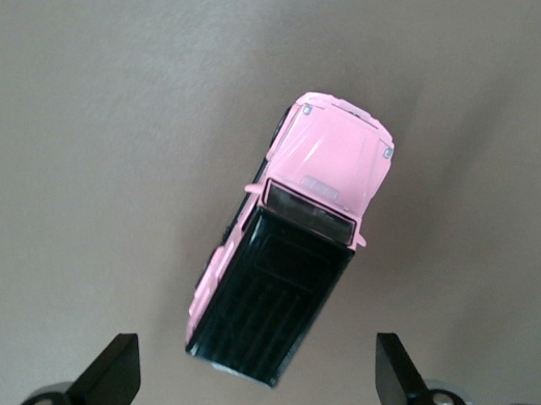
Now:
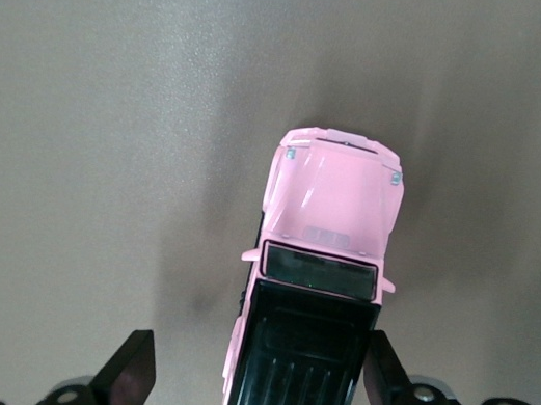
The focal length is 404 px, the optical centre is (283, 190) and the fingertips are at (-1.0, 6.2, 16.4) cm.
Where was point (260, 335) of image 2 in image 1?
[250, 254]
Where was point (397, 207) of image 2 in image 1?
[381, 178]
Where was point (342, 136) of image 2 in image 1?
[351, 108]
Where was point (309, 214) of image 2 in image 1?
[311, 165]
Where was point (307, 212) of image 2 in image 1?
[309, 163]
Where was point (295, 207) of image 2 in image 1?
[300, 156]
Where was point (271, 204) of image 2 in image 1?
[280, 149]
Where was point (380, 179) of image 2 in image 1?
[375, 150]
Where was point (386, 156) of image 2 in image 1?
[384, 133]
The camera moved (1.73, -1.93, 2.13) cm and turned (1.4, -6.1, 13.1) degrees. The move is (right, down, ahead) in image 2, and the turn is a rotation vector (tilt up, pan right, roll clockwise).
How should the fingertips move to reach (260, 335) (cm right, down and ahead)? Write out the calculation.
In image 1: (250, 254)
Lens distortion: small
Corrected for the turn = (250, 254) rotated by (-1.4, 6.1, -13.1) degrees = (309, 265)
Shift in y = 265 - 335 = -70 px
Pixels from centre = 265 - 190 = 75 px
Depth = (focal length · move down - pixels from centre · move ahead) / shift = (404 · (-1.93) - 75 · 2.13) / (-70) = (-779.72 - 159.75) / (-70) = -939.47 / (-70) = 13.4 cm
Right of the camera = (x - centre x) · depth / focal length = (260 - 283) · 13.4 / 404 = -0.8 cm
Down from the camera = (y - centre y) · depth / focal length = (335 - 190) · 13.4 / 404 = 4.8 cm
Offset = (right, down, depth) - fingertips = (-0.8, 4.8, 13.4) - (-1.0, 6.2, 16.4) = (0.2, -1.4, -3.0) cm
Between the fingers? maybe
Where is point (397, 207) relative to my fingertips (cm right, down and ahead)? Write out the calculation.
In image 1: (381, 178)
Lens distortion: small
Corrected for the turn = (381, 178) rotated by (-1.4, 6.1, -13.1) degrees = (423, 160)
Shift in y = 160 - 207 = -47 px
Pixels from centre = 160 - 190 = -30 px
Depth = (focal length · move down - pixels from centre · move ahead) / shift = (404 · (-1.93) - (-30) · 2.13) / (-47) = (-779.72 - (-63.9)) / (-47) = -715.82 / (-47) = 15.2 cm
Right of the camera = (x - centre x) · depth / focal length = (397 - 283) · 15.2 / 404 = 4.3 cm
Down from the camera = (y - centre y) · depth / focal length = (207 - 190) · 15.2 / 404 = 0.6 cm
Offset = (right, down, depth) - fingertips = (4.3, 0.6, 15.2) - (-1.0, 6.2, 16.4) = (5.3, -5.6, -1.2) cm
Between the fingers? no
